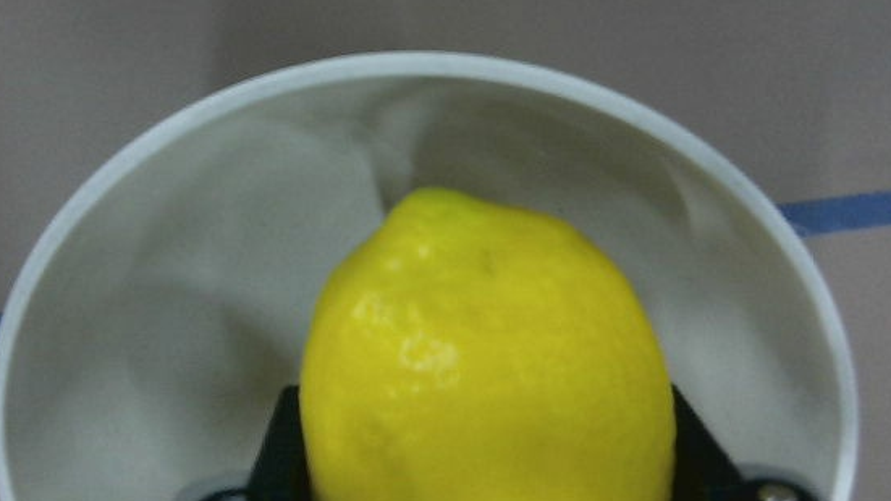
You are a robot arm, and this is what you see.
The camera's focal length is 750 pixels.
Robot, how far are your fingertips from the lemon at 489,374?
42 mm
